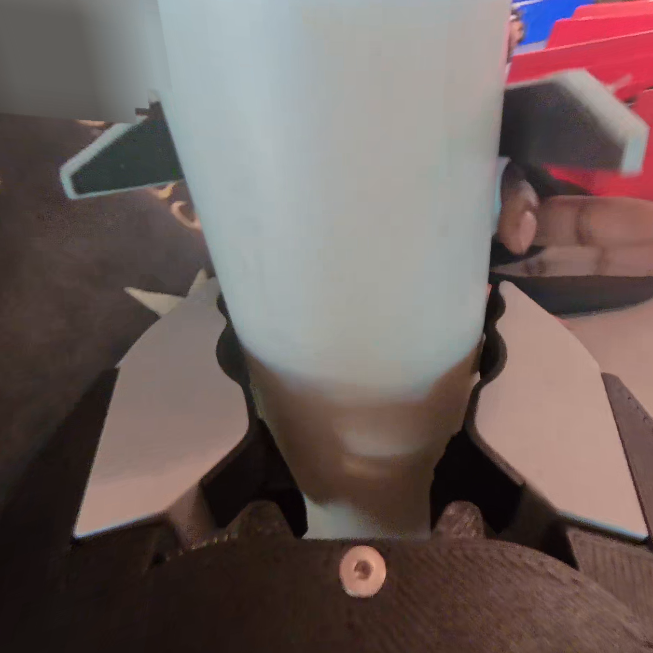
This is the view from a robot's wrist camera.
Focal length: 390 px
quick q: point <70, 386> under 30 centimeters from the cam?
Yes.
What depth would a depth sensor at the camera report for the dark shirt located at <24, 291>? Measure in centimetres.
14.9 centimeters.
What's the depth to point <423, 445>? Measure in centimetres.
10.2 centimeters.
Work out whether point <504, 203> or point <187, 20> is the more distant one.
Point <504, 203>.
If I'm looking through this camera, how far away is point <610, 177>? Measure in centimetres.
30.0 centimeters.
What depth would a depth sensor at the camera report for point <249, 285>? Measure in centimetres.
8.5 centimeters.
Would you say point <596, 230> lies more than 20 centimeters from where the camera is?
No.
